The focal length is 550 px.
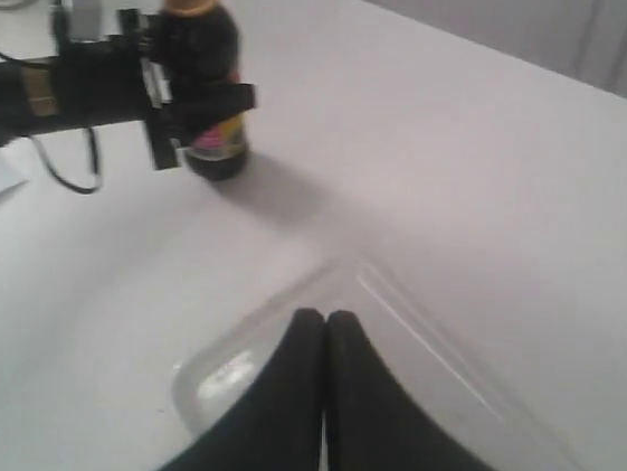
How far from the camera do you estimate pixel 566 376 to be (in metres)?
0.410

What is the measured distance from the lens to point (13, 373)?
441 mm

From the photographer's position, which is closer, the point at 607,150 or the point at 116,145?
the point at 607,150

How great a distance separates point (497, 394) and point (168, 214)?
0.322 metres

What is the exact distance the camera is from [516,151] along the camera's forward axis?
1.765 ft

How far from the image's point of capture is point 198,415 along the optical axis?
1.353 ft

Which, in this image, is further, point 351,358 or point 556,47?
point 556,47

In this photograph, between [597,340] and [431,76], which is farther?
[431,76]

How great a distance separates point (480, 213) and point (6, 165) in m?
0.469

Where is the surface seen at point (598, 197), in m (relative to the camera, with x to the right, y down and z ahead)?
(0.260, -0.035, 0.500)

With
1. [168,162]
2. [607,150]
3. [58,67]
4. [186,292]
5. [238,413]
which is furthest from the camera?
[607,150]

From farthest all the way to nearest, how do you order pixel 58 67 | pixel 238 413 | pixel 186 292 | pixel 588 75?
pixel 588 75 → pixel 186 292 → pixel 58 67 → pixel 238 413

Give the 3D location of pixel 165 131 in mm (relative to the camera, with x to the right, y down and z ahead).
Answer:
(-115, -81, 430)

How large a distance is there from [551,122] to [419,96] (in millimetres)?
137

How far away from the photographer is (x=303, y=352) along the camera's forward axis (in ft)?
0.317

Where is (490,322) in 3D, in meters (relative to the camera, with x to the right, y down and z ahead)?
(0.139, 0.069, 0.438)

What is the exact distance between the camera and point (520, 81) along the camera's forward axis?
596 millimetres

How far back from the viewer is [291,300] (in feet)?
1.508

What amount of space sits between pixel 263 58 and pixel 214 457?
0.623 m

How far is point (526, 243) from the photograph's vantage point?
477 millimetres

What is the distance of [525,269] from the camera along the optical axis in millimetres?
463

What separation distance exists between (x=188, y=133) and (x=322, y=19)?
32.2 centimetres

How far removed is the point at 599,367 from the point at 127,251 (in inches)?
15.57
